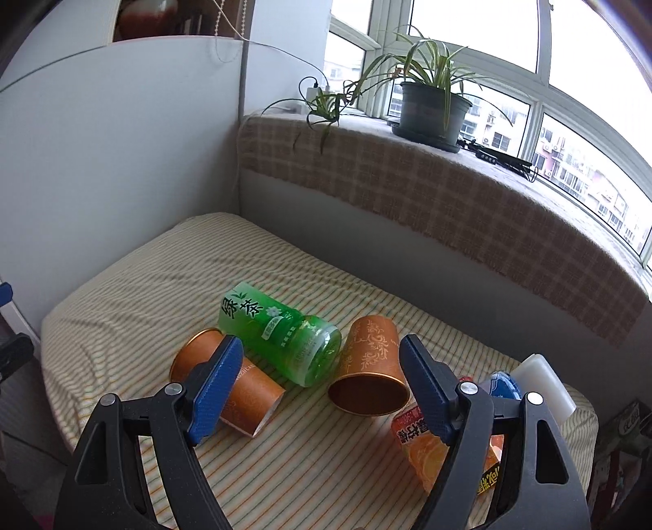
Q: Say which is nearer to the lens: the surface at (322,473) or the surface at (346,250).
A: The surface at (322,473)
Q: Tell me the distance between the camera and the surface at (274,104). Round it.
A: 0.53 m
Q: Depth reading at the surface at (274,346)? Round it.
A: 0.21 m
